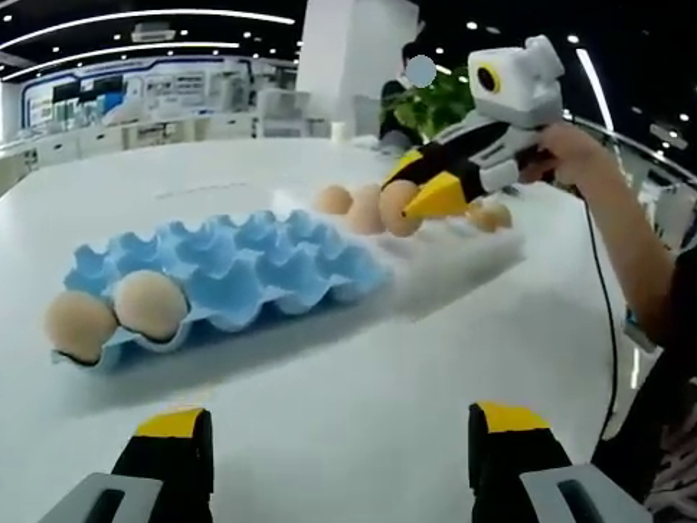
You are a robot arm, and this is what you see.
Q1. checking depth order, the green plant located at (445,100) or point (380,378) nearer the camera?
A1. point (380,378)

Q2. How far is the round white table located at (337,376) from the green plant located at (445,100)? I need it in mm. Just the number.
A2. 758

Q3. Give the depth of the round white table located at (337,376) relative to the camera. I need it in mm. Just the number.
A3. 171

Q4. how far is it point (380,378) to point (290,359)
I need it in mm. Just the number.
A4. 56

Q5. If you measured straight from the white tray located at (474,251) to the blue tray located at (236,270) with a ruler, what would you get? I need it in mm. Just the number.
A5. 229

